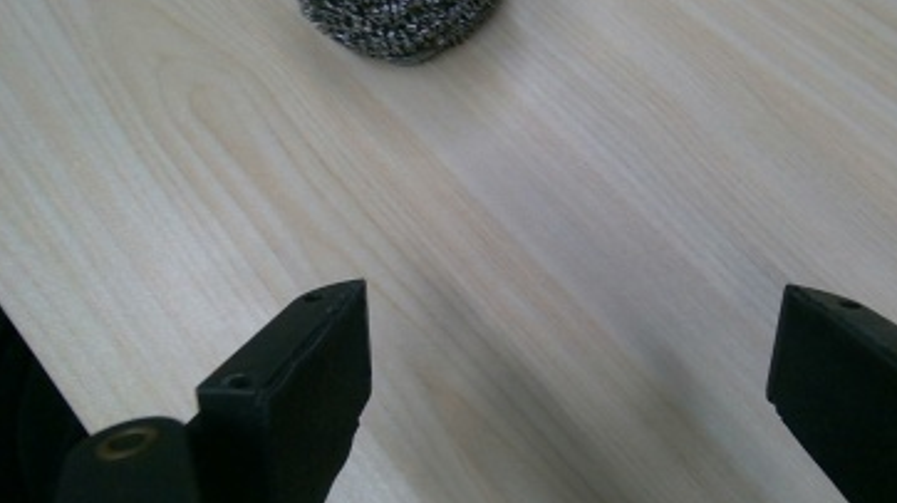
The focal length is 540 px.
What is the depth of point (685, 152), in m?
0.14
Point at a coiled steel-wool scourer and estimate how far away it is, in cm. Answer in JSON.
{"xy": [400, 16], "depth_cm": 12.7}
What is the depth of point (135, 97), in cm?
14.9
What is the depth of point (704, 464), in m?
0.12
